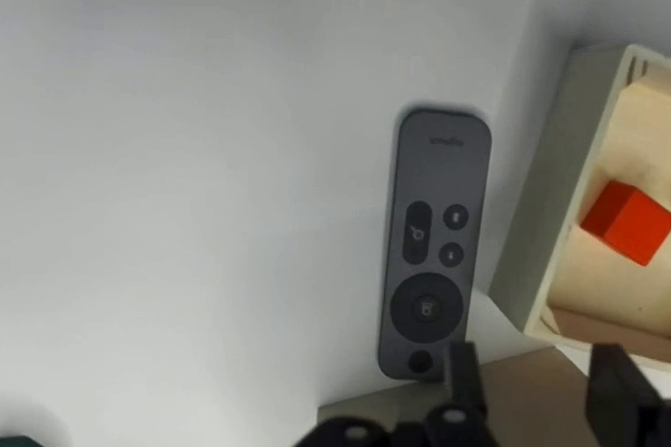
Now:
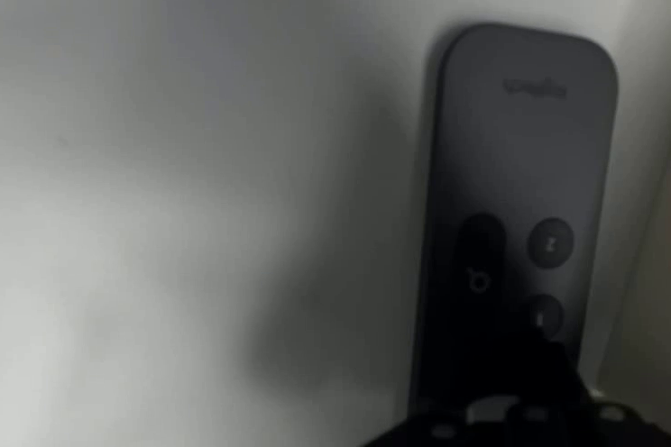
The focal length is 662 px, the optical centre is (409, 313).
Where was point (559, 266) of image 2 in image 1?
[461, 228]
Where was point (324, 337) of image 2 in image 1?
[340, 258]
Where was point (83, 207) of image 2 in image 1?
[235, 193]
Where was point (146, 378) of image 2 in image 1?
[258, 271]
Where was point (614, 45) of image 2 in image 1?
[494, 116]
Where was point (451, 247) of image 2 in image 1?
[403, 217]
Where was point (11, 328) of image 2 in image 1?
[203, 244]
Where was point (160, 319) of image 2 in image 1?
[265, 244]
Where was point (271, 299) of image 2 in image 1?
[315, 238]
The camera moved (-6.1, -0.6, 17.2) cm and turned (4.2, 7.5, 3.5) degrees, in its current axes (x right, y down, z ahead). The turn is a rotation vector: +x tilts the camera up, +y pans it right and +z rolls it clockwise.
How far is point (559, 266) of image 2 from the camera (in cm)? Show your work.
Match in image 1: (461, 228)
Lens distortion: small
Without the rotation = (461, 228) rotated by (-4.2, -7.5, -3.5) degrees = (370, 277)
Parallax in x = 370 - 559 = -189 px
Pixels from centre = 370 - 409 = -39 px
Depth = (focal length * move right - pixels from centre * move ahead) / parallax = (662 * (-6.1) - (-39) * 17.2) / (-189) = (-4038.2 - (-670.8)) / (-189) = -3367.4 / (-189) = 17.8 cm
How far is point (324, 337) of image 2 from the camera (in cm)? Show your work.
Match in image 1: (340, 258)
Lens distortion: small
Without the rotation = (340, 258) rotated by (-4.2, -7.5, -3.5) degrees = (249, 313)
Parallax in x = 249 - 324 = -75 px
Pixels from centre = 249 - 409 = -160 px
Depth = (focal length * move right - pixels from centre * move ahead) / parallax = (662 * (-6.1) - (-160) * 17.2) / (-75) = (-4038.2 - (-2752)) / (-75) = -1286.2 / (-75) = 17.1 cm
